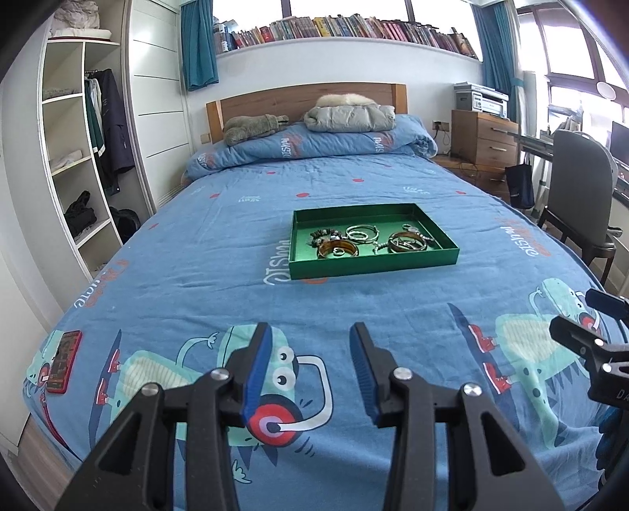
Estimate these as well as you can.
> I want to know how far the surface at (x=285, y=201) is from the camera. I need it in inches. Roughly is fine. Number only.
28
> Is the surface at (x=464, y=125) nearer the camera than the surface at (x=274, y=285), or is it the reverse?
surface at (x=274, y=285)
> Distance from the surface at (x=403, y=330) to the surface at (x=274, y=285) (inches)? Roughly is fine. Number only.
8
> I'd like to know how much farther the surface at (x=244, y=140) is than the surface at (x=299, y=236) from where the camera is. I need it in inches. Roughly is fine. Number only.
30
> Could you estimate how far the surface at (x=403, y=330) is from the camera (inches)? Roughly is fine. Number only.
12
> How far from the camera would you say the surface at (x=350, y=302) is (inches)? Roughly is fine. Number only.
14
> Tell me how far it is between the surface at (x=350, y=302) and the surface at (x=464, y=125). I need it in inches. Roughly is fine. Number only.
78
